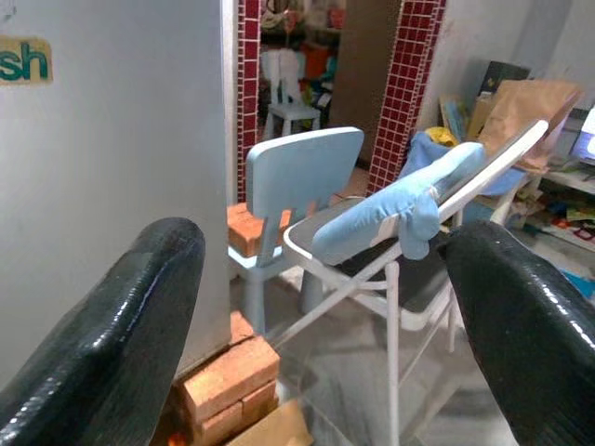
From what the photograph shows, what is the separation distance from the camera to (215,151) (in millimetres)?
586

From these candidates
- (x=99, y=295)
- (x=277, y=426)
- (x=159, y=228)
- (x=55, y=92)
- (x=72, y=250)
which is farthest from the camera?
(x=277, y=426)

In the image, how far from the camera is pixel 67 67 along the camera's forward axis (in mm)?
397

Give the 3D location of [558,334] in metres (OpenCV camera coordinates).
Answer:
(0.042, 0.019, 0.061)

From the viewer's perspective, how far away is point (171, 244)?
0.263 ft

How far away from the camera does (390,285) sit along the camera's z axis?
0.675 m

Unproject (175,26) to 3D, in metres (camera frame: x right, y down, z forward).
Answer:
(-0.155, -0.242, 0.468)

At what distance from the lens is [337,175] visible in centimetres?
95.6

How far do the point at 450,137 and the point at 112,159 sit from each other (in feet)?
4.659

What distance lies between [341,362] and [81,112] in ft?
2.828

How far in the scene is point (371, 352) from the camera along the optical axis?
3.436 feet

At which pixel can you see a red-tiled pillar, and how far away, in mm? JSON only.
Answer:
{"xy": [413, 74], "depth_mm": 1497}

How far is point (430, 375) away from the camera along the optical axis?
99.7cm

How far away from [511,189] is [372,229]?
100.5 centimetres

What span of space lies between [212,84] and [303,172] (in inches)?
14.29

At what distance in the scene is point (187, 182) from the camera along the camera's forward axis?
1.862 feet

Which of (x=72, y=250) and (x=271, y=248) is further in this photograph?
(x=271, y=248)

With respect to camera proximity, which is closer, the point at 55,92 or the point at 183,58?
the point at 55,92
